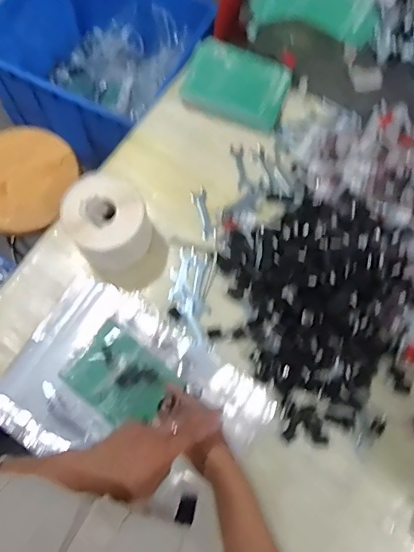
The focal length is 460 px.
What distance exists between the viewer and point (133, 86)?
152.8cm

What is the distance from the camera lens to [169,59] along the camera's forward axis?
149.5cm

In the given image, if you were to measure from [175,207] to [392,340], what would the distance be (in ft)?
1.393

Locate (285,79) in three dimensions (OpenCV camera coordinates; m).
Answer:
(0.147, -0.367, 0.879)

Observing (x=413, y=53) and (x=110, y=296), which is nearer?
(x=110, y=296)

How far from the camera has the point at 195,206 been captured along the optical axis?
0.818 m

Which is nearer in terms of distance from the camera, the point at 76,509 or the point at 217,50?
the point at 76,509

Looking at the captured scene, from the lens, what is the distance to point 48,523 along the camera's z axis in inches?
11.86

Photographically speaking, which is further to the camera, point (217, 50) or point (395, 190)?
point (217, 50)

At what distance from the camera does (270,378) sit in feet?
2.351

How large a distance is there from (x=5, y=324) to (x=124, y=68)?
1.177 m

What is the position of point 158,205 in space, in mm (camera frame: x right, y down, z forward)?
(-86, -124, 818)

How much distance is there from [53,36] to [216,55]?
3.028ft

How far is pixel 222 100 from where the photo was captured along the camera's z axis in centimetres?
87.0

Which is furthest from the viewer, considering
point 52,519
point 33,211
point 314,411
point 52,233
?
point 33,211

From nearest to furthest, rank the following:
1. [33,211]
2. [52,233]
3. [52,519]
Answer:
[52,519] → [52,233] → [33,211]

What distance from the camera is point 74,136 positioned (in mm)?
1341

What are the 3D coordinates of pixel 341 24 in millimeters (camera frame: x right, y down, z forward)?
(239, -446, 840)

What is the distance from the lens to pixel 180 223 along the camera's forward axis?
2.645ft

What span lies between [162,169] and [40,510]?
644 millimetres

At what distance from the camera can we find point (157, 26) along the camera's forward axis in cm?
152.9

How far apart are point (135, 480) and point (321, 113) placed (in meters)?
0.723

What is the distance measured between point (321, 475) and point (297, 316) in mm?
243
